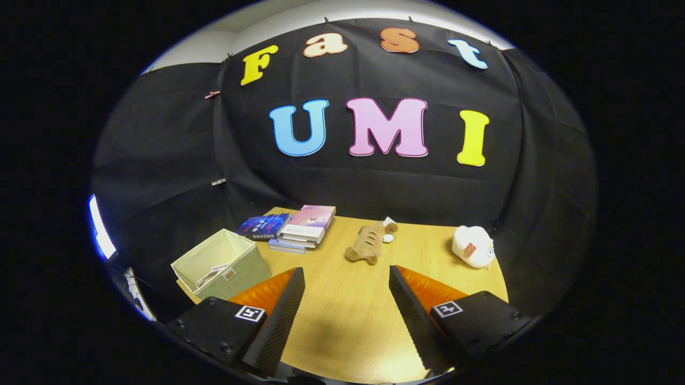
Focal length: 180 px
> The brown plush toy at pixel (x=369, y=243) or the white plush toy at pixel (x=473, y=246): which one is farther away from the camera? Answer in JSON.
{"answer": "brown plush toy"}
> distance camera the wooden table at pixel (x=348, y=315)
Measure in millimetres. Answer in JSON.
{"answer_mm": 371}
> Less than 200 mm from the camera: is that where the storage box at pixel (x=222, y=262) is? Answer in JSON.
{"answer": false}
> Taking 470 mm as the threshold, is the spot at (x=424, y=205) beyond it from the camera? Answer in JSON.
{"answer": true}
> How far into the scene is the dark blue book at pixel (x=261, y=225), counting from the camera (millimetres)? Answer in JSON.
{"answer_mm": 721}
